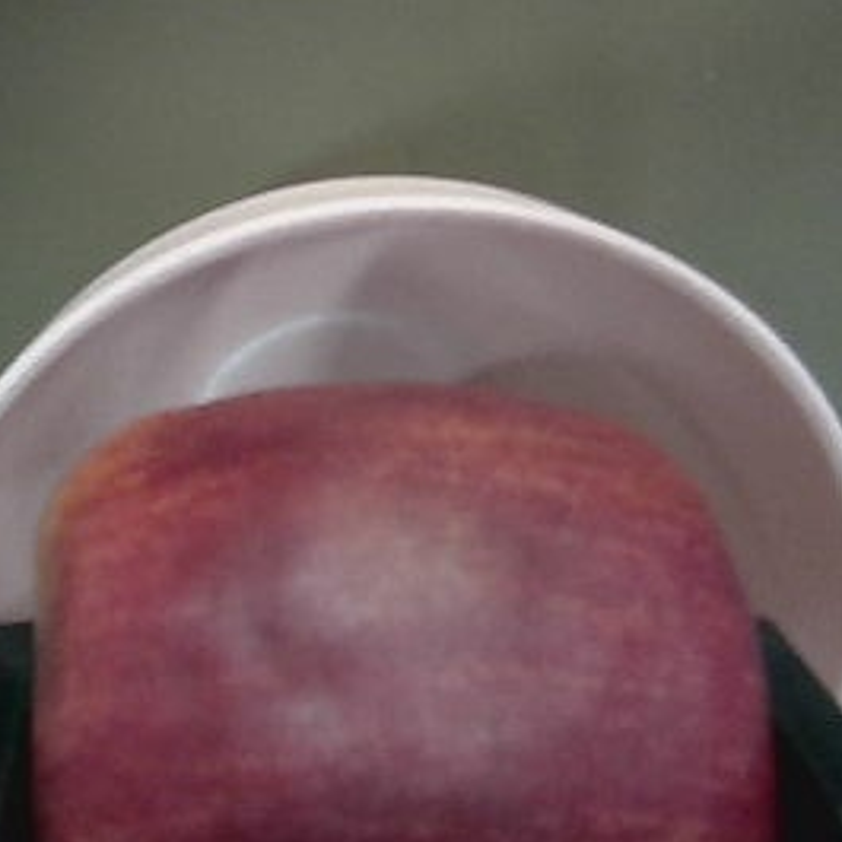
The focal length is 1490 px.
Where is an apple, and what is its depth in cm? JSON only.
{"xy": [408, 805], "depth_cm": 12.1}
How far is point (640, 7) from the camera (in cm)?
20.7
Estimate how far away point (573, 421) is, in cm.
14.9
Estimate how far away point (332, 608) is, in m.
0.127
